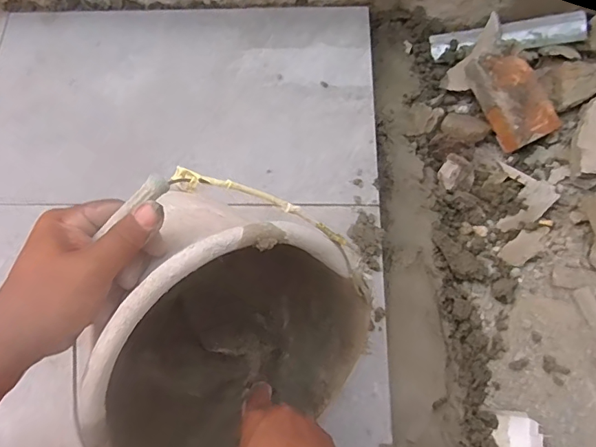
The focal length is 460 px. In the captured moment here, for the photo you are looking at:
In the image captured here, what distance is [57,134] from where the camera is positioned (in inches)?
26.29

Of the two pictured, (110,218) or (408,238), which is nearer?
(110,218)

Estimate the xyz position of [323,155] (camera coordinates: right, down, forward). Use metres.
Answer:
(0.035, -0.097, 0.656)

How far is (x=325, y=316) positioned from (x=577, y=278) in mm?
355

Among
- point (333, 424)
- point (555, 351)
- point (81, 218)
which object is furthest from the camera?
point (555, 351)

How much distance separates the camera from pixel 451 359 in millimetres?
595

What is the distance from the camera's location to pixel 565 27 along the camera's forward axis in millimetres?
724

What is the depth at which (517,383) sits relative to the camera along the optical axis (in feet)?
1.924

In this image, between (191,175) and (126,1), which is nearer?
(191,175)

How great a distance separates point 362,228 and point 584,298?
0.295 metres

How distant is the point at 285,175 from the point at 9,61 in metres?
0.483

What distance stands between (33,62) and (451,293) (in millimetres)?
720

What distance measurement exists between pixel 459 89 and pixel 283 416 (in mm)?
593

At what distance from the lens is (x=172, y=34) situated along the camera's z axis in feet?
2.445

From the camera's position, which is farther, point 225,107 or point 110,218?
point 225,107

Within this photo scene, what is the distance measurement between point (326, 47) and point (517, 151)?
0.334m

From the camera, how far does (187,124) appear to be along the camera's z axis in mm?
674

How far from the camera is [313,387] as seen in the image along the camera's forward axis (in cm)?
50.0

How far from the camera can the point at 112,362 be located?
0.969 feet

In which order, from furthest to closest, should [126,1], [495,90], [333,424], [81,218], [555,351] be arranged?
1. [126,1]
2. [495,90]
3. [555,351]
4. [333,424]
5. [81,218]

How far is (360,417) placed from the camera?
0.531m

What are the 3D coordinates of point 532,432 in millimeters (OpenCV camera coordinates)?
(278, 248, 549)

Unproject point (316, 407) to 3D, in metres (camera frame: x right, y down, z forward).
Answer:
(0.020, 0.199, 0.495)
